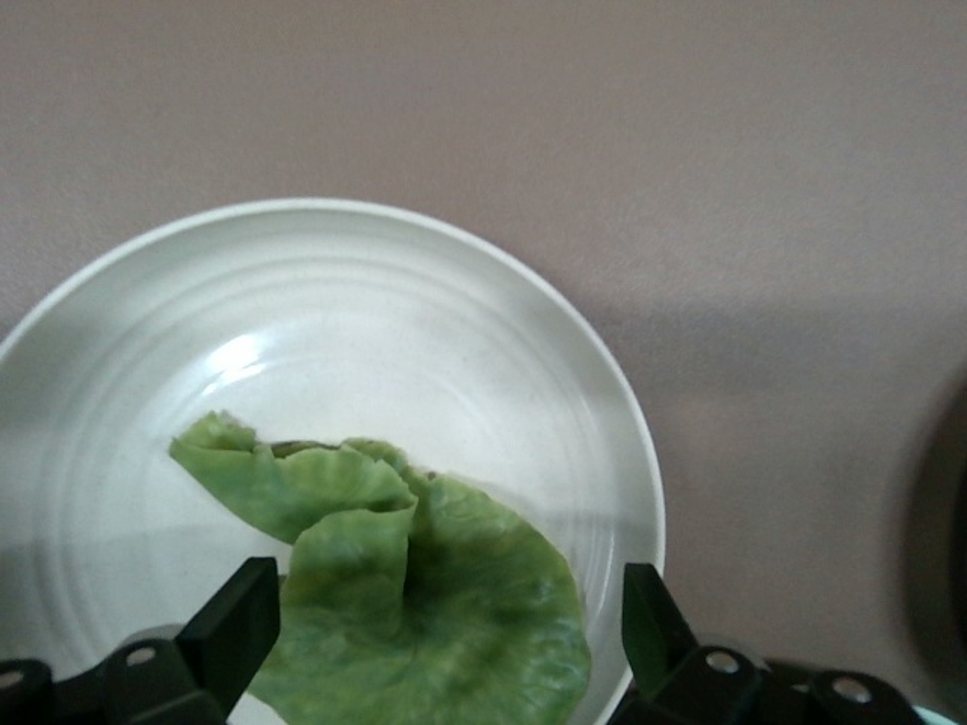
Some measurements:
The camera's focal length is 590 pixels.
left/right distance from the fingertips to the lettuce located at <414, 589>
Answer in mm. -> Approximately 13 millimetres left.
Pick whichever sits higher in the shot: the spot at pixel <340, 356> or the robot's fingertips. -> The spot at pixel <340, 356> is higher in the shot.
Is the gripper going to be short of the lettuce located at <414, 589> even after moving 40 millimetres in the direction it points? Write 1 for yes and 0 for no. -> 0
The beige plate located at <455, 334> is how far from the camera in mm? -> Estimated at 178 millimetres.
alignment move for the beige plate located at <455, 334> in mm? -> 0 millimetres right and 71 millimetres up, then it's aligned.
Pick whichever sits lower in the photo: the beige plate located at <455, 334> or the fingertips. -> The fingertips are lower in the photo.
